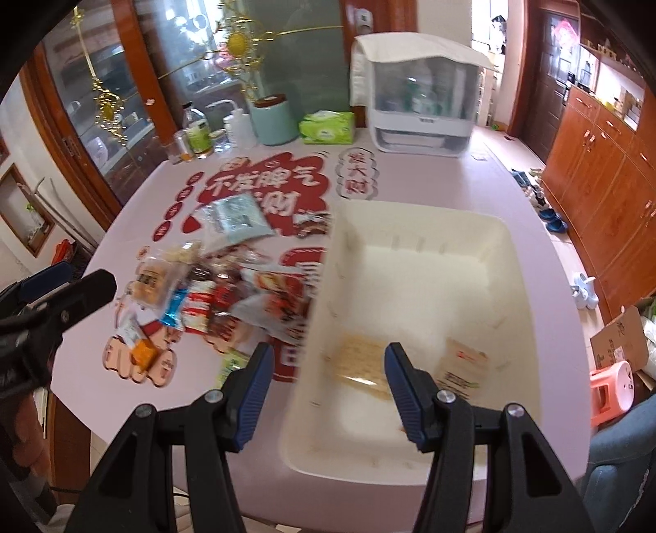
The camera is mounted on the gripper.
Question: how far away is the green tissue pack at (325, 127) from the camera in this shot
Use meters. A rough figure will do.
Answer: 0.53

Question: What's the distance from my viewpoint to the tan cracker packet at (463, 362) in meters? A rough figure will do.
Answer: 0.25

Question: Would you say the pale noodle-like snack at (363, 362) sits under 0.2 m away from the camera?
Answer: No

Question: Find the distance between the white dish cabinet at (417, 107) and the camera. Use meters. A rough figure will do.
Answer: 0.41

